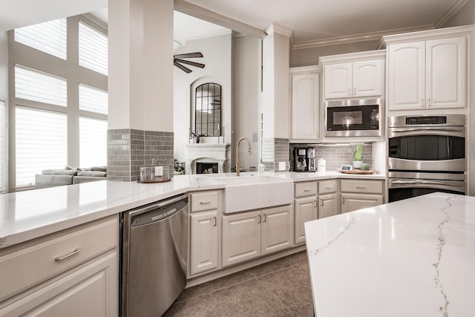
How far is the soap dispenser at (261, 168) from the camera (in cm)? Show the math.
Edges: (261, 159), (260, 174)
Actual size: about 18.7 cm
Apparent size = sqrt((261 - 260)^2 + (174 - 159)^2) = 15 px
Focal length: about 240 px
Depth = focal length * actual size / apparent size = 240 * 18.7 / 15 = 299.2 cm
